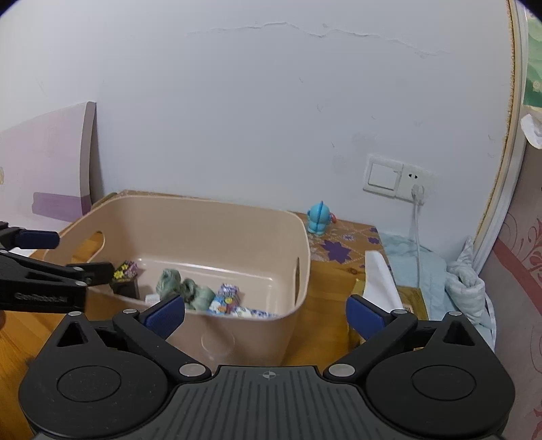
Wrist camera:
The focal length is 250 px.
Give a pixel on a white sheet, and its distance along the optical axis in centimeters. (379, 281), 28.2 cm
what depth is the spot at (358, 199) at Approx. 58.9 cm
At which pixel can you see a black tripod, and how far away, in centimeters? No black tripod visible
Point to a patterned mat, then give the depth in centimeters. (339, 250), 49.1 cm
